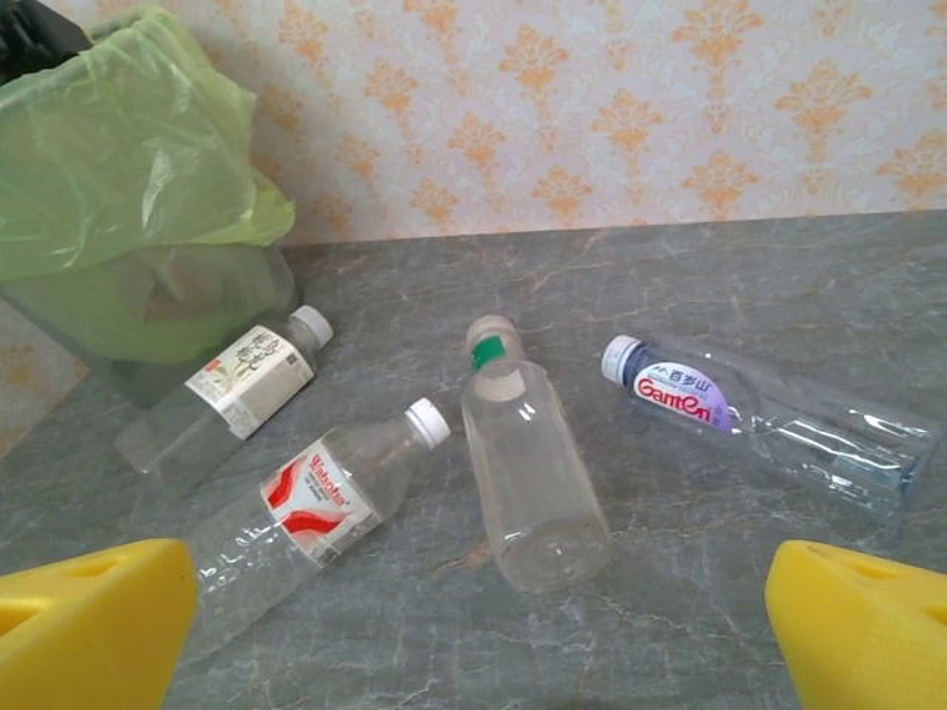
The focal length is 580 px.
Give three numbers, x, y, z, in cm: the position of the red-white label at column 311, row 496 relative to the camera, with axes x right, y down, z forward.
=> [-10.1, 8.7, 34.5]
